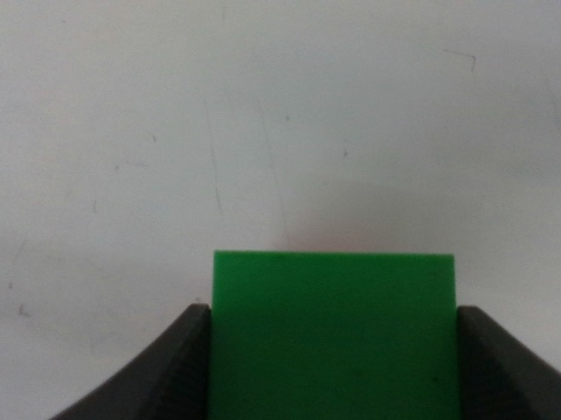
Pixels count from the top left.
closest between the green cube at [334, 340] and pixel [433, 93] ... the green cube at [334, 340]
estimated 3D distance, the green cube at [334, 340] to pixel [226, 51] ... 167 millimeters
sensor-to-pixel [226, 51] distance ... 235 millimeters
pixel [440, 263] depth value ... 106 millimeters
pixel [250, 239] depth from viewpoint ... 215 millimeters
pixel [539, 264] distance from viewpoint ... 216 millimeters
